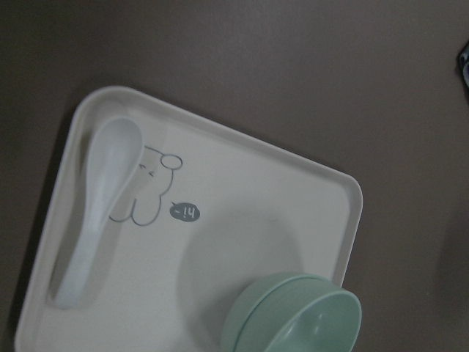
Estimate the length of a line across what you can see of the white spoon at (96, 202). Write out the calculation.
Real size: about 14.6 cm
Endpoints: (58, 306), (127, 118)
Size in the image = sqrt((127 - 58)^2 + (306 - 118)^2) = 200 px
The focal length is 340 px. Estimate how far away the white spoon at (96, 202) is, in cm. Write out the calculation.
Distance from the camera = focal length * real size / size in the image = 340 * 14.6 / 200 = 24.8 cm
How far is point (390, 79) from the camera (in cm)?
40.3
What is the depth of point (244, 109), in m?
0.32
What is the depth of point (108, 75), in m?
0.26
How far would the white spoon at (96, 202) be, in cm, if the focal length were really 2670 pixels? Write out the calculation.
Distance from the camera = focal length * real size / size in the image = 2670 * 14.6 / 200 = 194.9 cm
